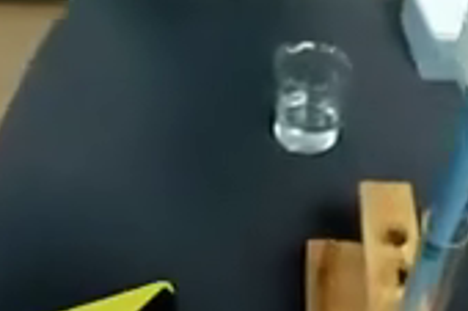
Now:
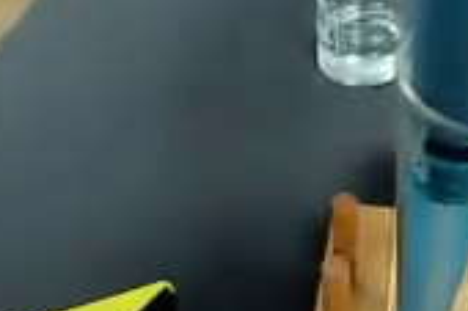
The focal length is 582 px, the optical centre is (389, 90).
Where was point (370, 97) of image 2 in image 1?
[315, 163]
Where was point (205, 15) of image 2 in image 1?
[180, 93]
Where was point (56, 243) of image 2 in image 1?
[112, 279]
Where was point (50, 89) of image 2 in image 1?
[69, 157]
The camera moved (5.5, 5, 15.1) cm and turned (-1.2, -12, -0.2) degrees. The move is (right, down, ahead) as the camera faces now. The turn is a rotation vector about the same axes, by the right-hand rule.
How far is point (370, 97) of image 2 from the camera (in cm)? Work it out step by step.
Match in image 1: (315, 163)
Lens distortion: small
Corrected for the turn = (315, 163) rotated by (1.2, 12, 0.2) degrees = (437, 150)
Parallax in x = 437 − 370 = 67 px
Pixels from centre = 437 − 389 = 48 px
Depth = (focal length × move right − pixels from centre × move ahead) ÷ parallax = (582 × 5.5 − 48 × 15.1) ÷ 67 = (3201 − 724.8) ÷ 67 = 2476.2 ÷ 67 = 37.0 cm
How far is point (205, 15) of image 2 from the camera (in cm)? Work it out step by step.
Match in image 1: (180, 93)
Lens distortion: too large to triangulate
Depth ≈ 44.0 cm
